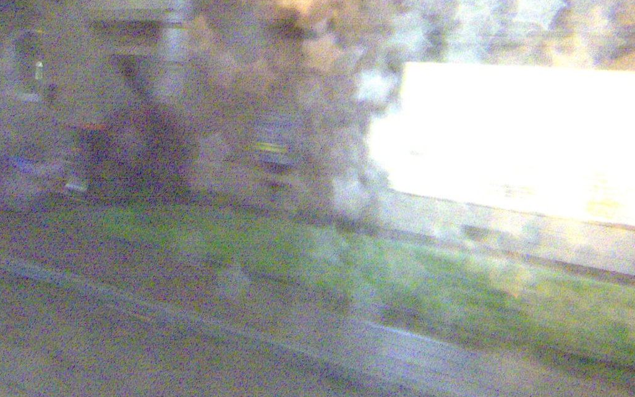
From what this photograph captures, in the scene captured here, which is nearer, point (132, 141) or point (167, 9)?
point (132, 141)

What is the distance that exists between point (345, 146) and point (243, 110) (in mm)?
2584

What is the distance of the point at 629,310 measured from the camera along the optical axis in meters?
6.93

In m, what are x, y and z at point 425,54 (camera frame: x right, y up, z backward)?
(1.99, 2.62, -11.68)

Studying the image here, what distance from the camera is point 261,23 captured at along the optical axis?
13171 mm

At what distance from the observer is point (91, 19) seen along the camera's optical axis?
15174 millimetres

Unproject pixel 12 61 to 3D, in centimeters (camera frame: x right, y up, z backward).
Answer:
(-897, 385, -1671)

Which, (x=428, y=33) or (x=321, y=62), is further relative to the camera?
(x=321, y=62)

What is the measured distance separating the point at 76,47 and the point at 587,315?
13492mm

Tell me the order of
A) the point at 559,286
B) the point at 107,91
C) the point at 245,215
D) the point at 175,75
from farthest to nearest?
the point at 107,91 > the point at 175,75 > the point at 245,215 > the point at 559,286

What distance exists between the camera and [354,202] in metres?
12.3

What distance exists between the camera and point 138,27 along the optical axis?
15470 mm

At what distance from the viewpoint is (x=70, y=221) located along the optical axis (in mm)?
7794

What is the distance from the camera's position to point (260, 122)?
13139 mm

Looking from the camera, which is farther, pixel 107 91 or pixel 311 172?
pixel 107 91

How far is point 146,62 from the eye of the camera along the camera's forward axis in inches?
687

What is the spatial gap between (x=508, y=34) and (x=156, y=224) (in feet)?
20.8

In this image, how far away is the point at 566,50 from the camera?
1068 cm

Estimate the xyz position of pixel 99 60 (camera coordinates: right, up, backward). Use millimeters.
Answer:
(-5928, 3606, -15782)

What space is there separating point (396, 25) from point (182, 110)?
5048 mm

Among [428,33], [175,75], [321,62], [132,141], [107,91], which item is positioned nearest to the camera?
[428,33]

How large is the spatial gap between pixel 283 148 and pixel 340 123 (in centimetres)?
126

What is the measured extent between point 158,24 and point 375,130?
663cm
